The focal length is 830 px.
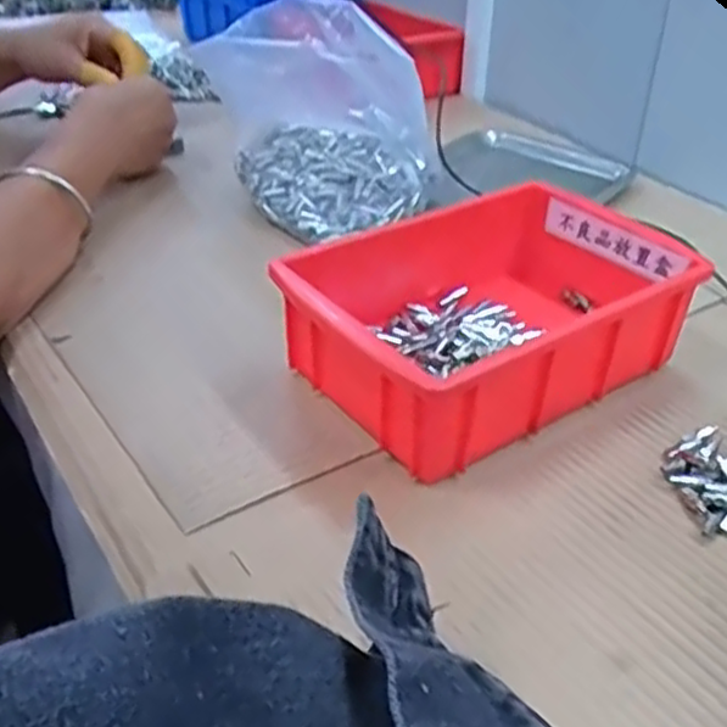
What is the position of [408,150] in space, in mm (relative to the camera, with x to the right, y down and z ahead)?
(32, -153, 594)

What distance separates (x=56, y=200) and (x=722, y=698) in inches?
17.80

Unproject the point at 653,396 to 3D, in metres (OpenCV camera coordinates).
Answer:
(0.154, 0.018, 0.437)

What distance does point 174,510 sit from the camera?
1.200 ft

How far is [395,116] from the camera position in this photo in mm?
579

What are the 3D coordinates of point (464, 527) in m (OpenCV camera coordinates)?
(0.044, 0.072, 0.359)

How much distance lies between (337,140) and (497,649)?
404 millimetres

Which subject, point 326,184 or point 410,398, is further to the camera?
point 326,184

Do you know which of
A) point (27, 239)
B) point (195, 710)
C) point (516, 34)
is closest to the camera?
point (195, 710)

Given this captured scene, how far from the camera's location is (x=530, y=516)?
365 mm

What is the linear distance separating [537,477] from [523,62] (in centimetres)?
55.8

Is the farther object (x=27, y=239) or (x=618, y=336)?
(x=27, y=239)

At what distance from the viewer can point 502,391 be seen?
36.6 cm

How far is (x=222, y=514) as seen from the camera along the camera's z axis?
0.369 meters

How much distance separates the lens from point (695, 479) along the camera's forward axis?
37.8cm

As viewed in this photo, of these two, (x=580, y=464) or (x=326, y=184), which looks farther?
(x=326, y=184)

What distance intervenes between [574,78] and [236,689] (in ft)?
2.535

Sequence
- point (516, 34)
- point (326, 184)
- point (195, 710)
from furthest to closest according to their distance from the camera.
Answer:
1. point (516, 34)
2. point (326, 184)
3. point (195, 710)

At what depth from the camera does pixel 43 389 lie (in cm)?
44.9

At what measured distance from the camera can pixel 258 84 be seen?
0.594 m

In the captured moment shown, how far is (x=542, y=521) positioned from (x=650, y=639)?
6.8cm

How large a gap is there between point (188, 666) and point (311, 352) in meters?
0.237

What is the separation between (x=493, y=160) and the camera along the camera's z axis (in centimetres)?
69.4
